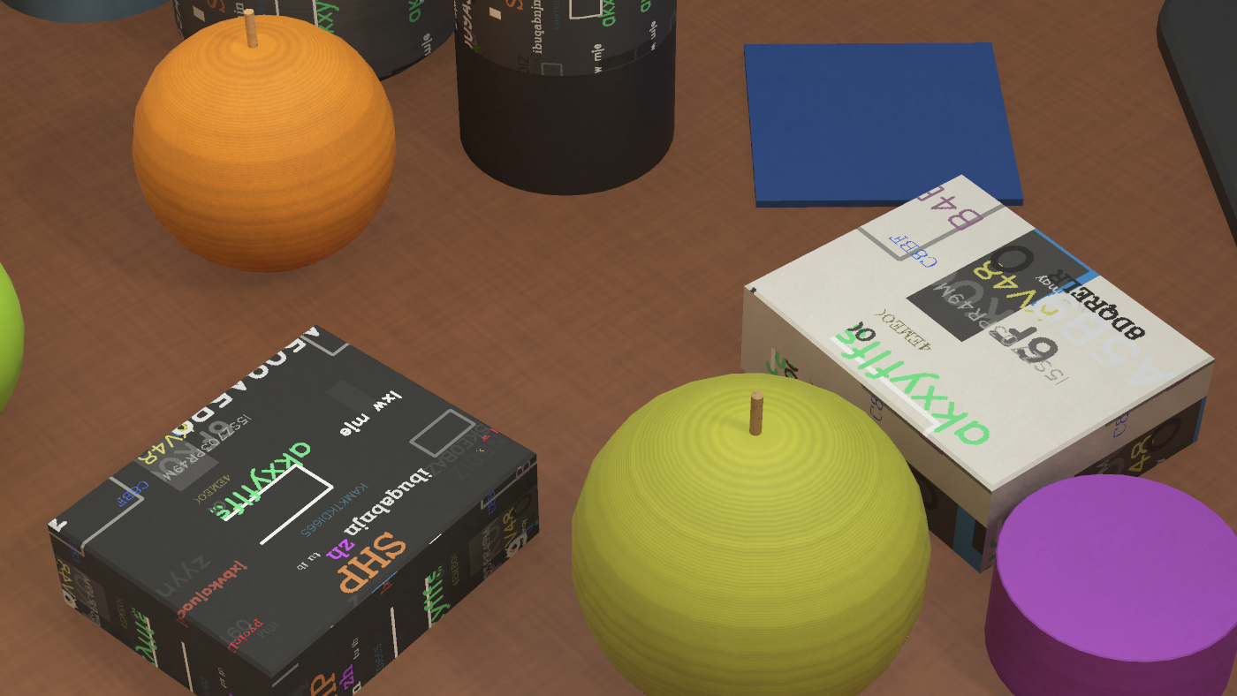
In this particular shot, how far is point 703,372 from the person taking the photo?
61.6cm

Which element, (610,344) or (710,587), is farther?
(610,344)

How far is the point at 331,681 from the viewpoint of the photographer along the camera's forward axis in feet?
1.74

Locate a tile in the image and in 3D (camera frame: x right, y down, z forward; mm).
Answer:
[876, 123], at (72, -63, 687)

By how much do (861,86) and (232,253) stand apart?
0.19 meters

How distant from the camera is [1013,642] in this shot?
1.741 ft

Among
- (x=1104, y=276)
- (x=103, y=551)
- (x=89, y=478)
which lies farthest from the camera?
(x=1104, y=276)

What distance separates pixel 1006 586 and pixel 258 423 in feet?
0.57

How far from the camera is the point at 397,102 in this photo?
2.290 feet

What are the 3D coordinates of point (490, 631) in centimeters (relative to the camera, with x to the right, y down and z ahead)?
(-2.9, 6.4, 55.3)

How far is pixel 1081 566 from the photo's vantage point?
532mm

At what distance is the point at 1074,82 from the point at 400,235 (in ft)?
0.66

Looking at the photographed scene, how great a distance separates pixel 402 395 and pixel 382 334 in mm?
59

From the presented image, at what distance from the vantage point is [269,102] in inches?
23.73

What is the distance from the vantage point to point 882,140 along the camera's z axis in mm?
681

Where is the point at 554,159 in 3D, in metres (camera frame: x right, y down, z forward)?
(-0.017, -0.050, 0.659)

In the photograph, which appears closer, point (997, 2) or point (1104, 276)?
point (1104, 276)

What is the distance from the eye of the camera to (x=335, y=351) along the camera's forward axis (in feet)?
1.91
